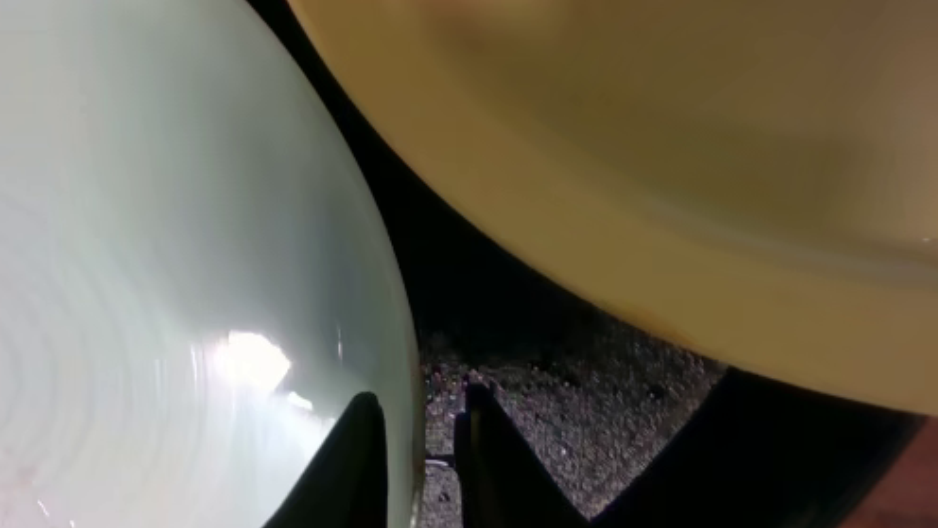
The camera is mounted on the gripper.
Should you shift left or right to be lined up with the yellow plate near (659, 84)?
right
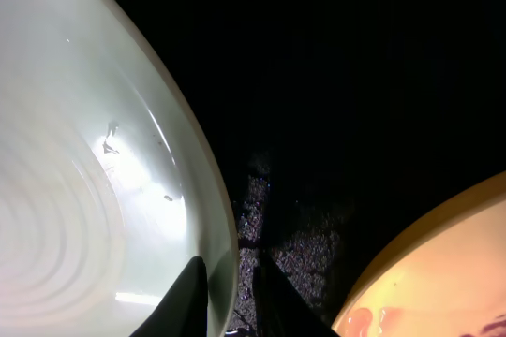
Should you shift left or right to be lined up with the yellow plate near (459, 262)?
right
